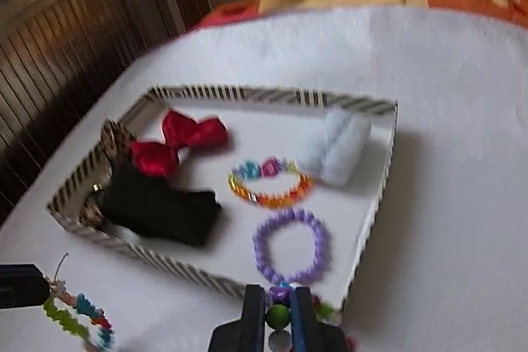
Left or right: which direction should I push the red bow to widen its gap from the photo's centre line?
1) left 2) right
1
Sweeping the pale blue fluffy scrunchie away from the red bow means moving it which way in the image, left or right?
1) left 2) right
2
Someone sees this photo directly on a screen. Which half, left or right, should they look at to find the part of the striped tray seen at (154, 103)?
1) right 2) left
2
